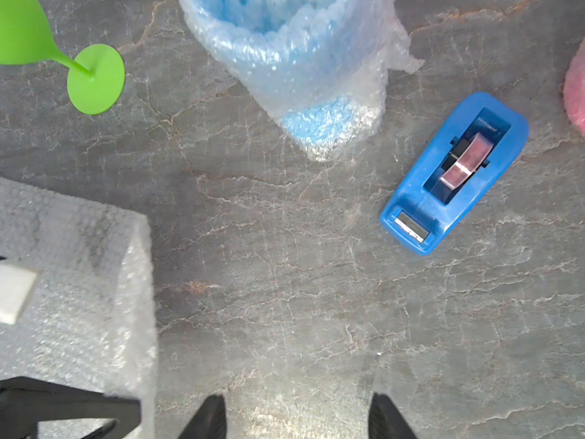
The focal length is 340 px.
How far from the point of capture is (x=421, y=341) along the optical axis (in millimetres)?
289

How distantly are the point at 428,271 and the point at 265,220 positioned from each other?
0.15 meters

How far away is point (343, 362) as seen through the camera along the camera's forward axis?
30.2cm

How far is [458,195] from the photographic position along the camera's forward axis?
0.26 metres

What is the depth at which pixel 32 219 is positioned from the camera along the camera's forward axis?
37.9cm

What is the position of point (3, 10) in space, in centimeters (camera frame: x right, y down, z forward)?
(-21.3, -14.3, 25.4)

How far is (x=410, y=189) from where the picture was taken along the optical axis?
27.0cm

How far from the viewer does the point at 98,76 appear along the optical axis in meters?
0.38

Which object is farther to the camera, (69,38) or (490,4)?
(69,38)

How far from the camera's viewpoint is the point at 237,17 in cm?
17.7

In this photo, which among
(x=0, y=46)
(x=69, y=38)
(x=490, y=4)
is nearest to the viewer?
(x=0, y=46)

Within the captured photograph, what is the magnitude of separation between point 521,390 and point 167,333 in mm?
317

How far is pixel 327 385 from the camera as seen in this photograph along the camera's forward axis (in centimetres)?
30.3

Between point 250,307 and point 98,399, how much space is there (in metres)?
0.14

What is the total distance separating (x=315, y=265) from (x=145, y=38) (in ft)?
0.96

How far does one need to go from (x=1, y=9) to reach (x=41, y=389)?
250mm

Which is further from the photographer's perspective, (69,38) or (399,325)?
(69,38)

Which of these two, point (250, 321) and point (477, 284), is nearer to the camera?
point (477, 284)

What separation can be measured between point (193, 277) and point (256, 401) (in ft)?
0.41

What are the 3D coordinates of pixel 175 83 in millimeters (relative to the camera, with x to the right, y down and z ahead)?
(-122, -133, 360)

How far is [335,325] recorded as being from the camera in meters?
0.31

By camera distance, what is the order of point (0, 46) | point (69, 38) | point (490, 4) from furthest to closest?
1. point (69, 38)
2. point (490, 4)
3. point (0, 46)

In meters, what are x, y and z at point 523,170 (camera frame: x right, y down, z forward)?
(0.192, -0.038, 0.283)
